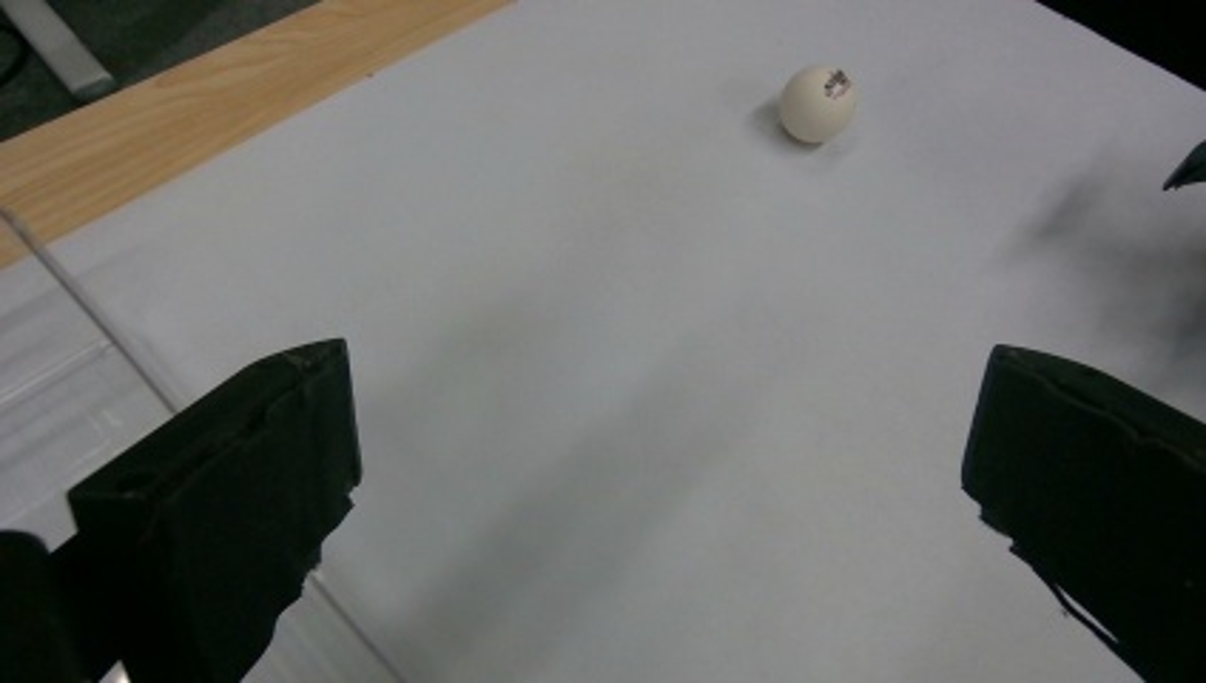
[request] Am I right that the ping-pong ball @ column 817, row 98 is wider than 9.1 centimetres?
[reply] Nope.
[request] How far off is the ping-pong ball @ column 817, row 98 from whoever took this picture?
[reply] 31.9 centimetres.
